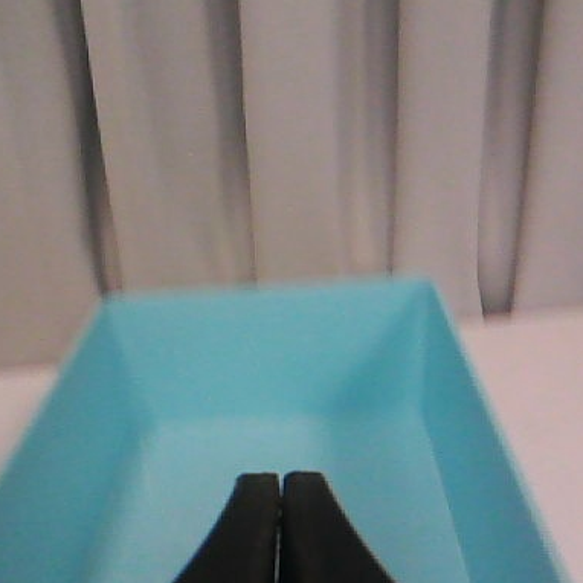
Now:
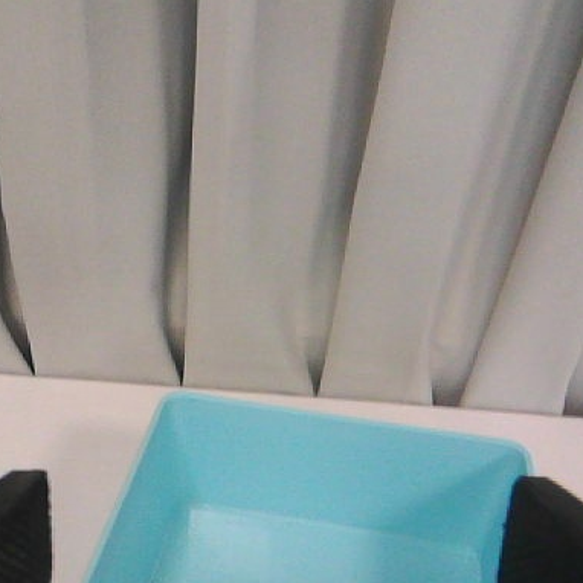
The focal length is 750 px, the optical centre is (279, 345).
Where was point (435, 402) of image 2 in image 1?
hidden
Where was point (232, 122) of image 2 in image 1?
[123, 60]
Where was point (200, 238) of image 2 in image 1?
[117, 185]
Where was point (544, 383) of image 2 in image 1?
[457, 283]
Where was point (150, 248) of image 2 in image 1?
[74, 206]
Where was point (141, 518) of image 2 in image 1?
[93, 403]
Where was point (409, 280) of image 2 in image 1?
[310, 192]
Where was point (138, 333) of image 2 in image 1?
[78, 301]
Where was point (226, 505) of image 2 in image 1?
[181, 419]
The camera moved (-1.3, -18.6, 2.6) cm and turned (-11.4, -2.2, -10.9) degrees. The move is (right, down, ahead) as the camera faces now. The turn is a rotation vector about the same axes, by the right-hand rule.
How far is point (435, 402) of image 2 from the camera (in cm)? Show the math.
Match in image 1: hidden, so can't triangulate
Depth ≈ 66.4 cm
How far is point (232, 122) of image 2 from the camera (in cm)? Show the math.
Match in image 1: (123, 60)
Lens distortion: small
With the camera's turn undone = (123, 60) rotated by (11.4, 2.2, 10.9) degrees = (215, -149)
Disparity in y = -149 − 122 = -271 px
Pixels from centre = -149 − 345 = -494 px
Depth = (focal length × move down − pixels from centre × move ahead) ÷ disparity = (750 × (-18.6) − (-494) × 2.6) ÷ (-271) = (-13950 − (-1284.4)) ÷ (-271) = -12665.6 ÷ (-271) = 46.7 cm
